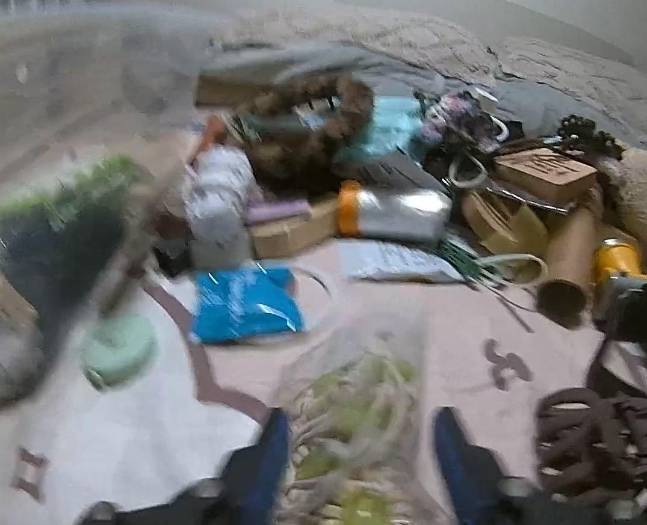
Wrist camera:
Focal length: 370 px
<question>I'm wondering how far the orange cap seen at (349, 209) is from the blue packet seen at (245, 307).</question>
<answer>12 cm</answer>
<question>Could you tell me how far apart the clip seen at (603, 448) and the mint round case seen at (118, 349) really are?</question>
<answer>25 cm</answer>
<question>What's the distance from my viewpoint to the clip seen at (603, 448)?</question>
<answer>11 cm</answer>
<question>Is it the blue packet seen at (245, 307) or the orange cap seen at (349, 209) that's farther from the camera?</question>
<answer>the orange cap</answer>
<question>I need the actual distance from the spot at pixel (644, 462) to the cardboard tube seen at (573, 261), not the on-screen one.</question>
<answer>16 cm</answer>
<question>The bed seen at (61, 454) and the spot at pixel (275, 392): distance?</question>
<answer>12 cm</answer>
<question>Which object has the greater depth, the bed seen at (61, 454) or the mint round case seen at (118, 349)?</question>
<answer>the mint round case</answer>
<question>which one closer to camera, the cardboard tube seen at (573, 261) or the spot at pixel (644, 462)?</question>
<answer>the spot at pixel (644, 462)</answer>
